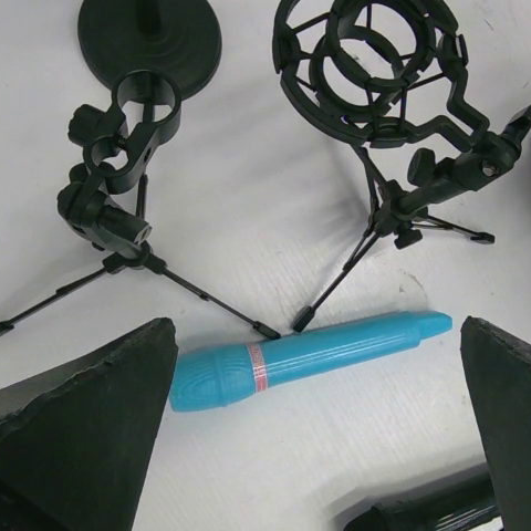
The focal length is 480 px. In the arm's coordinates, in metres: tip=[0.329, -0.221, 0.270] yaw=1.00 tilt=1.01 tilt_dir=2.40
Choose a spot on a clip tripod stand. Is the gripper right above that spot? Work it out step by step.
Clip tripod stand: at (115, 229)
Going straight down, the gripper lands at: (247, 328)
Error right in the image ~ -0.071 m
Error up in the image ~ 0.040 m
Image right, in the arm's axes = (cos(yaw), sin(yaw)) = (cos(1.00), sin(1.00)) = (0.540, 0.841)
Image up, in the arm's axes = (-sin(yaw), cos(yaw)) = (-0.841, 0.540)
Move = error right * image right + error up * image up = -0.071 * (0.540, 0.841) + 0.040 * (-0.841, 0.540) = (-0.072, -0.038) m
Goal = tip + move = (0.329, -0.221) + (-0.072, -0.038) = (0.257, -0.259) m
Length of the move = sqrt((-0.072)**2 + (-0.038)**2) = 0.081 m
Lined up (within 0.02 m)? 0.081 >= 0.02, so no
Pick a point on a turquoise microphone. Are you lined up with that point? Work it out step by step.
Turquoise microphone: at (224, 373)
Going straight down, the gripper lands at: (247, 328)
Error right in the image ~ -0.020 m
Error up in the image ~ -0.032 m
Image right, in the arm's axes = (cos(yaw), sin(yaw)) = (cos(1.00), sin(1.00)) = (0.540, 0.841)
Image up, in the arm's axes = (-sin(yaw), cos(yaw)) = (-0.841, 0.540)
Move = error right * image right + error up * image up = -0.020 * (0.540, 0.841) + (-0.032) * (-0.841, 0.540) = (0.016, -0.034) m
Goal = tip + move = (0.329, -0.221) + (0.016, -0.034) = (0.345, -0.255) m
Length of the move = sqrt(0.016**2 + (-0.034)**2) = 0.038 m
Lined up (within 0.02 m)? 0.038 >= 0.02, so no
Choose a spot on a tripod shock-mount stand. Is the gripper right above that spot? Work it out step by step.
Tripod shock-mount stand: at (373, 124)
Going straight down, the gripper lands at: (247, 328)
Error right in the image ~ 0.038 m
Error up in the image ~ 0.094 m
Image right, in the arm's axes = (cos(yaw), sin(yaw)) = (cos(1.00), sin(1.00)) = (0.540, 0.841)
Image up, in the arm's axes = (-sin(yaw), cos(yaw)) = (-0.841, 0.540)
Move = error right * image right + error up * image up = 0.038 * (0.540, 0.841) + 0.094 * (-0.841, 0.540) = (-0.059, 0.083) m
Goal = tip + move = (0.329, -0.221) + (-0.059, 0.083) = (0.270, -0.138) m
Length of the move = sqrt((-0.059)**2 + 0.083**2) = 0.102 m
Lined up (within 0.02 m)? 0.102 >= 0.02, so no
